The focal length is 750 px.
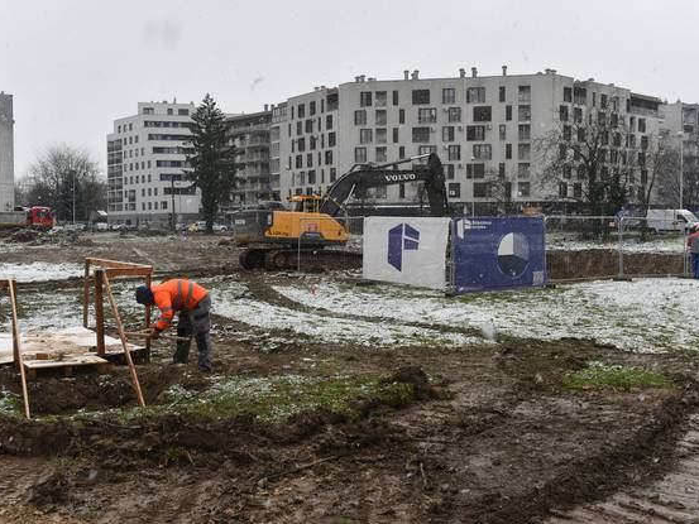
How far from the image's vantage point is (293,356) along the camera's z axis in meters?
11.4

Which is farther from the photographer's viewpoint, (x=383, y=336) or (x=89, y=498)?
(x=383, y=336)

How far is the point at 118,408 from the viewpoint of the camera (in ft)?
27.1

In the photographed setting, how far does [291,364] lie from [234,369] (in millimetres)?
886

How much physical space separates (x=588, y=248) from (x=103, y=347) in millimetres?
26064

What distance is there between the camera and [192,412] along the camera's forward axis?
25.7ft

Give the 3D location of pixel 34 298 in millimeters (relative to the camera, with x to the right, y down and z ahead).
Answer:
(-7936, 925, 19009)

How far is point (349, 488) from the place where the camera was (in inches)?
233

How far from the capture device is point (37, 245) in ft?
157

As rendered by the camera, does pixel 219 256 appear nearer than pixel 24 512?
No

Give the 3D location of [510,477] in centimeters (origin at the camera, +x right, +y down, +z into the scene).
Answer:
(130, 175, 611)

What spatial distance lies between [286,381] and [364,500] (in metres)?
3.84

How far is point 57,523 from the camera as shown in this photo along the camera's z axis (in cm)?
529

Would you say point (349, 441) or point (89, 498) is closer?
point (89, 498)

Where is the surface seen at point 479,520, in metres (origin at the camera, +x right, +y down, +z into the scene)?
(0.90, 1.80, 5.24)

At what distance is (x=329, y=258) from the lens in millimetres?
27390

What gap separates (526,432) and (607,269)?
24.6 m

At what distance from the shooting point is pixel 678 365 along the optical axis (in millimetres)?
10887

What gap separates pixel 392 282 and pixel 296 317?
18.3ft

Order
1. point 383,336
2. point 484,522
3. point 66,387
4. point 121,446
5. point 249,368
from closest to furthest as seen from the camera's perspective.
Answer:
point 484,522 → point 121,446 → point 66,387 → point 249,368 → point 383,336

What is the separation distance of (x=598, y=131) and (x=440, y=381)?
170 feet

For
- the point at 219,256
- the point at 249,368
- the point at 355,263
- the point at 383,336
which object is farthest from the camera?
the point at 219,256

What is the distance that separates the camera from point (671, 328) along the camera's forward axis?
14193 mm
